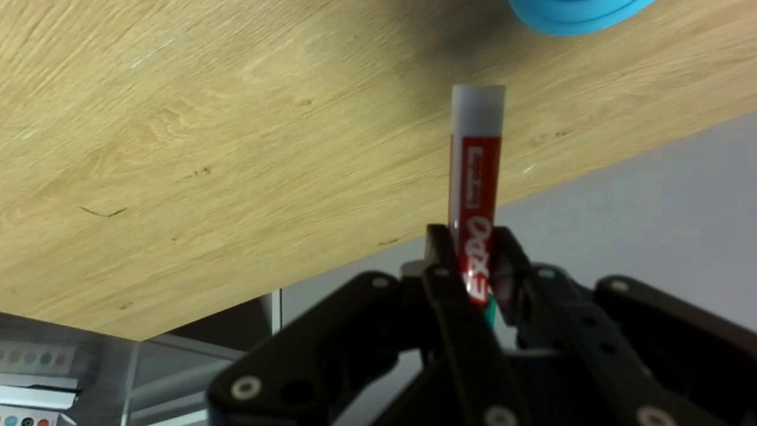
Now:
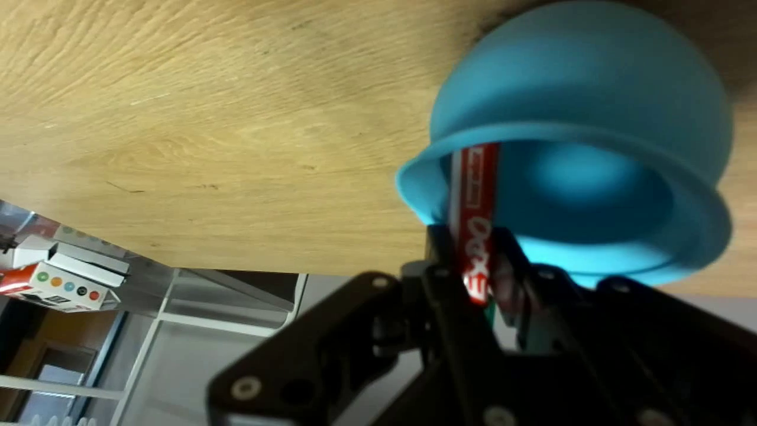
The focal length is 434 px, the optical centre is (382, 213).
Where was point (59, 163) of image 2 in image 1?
[29, 197]
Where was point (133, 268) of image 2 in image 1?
[83, 383]
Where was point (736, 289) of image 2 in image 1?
[666, 129]
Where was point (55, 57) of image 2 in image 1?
[58, 19]
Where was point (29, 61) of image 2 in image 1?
[26, 35]
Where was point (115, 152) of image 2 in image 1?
[101, 153]
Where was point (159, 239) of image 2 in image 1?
[133, 292]
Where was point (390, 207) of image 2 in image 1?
[381, 134]
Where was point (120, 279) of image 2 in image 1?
[71, 397]
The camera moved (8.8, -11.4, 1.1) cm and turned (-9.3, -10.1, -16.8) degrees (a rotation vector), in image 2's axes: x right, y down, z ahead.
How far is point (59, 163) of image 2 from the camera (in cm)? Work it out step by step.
Match in image 1: (29, 197)
Lens distortion: small
With the camera's turn undone = (29, 197) rotated by (9.3, 10.1, 16.8) degrees = (158, 48)
Disparity in y = 48 - 163 = -115 px
Pixels from centre = 48 - 213 = -165 px
Depth = (focal length * move down - pixels from centre * move ahead) / disparity = (434 * (-11.4) - (-165) * 1.1) / (-115) = (-4947.6 - (-181.5)) / (-115) = -4766.1 / (-115) = 41.4 cm
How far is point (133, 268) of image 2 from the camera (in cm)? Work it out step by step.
Match in image 1: (83, 383)
Lens distortion: small
With the camera's turn undone = (83, 383) rotated by (9.3, 10.1, 16.8) degrees = (170, 224)
Disparity in y = 224 - 268 = -44 px
Pixels from centre = 224 - 213 = 11 px
Depth = (focal length * move down - pixels from centre * move ahead) / disparity = (434 * (-11.4) - 11 * 1.1) / (-44) = (-4947.6 - 12.1) / (-44) = -4959.7 / (-44) = 112.7 cm
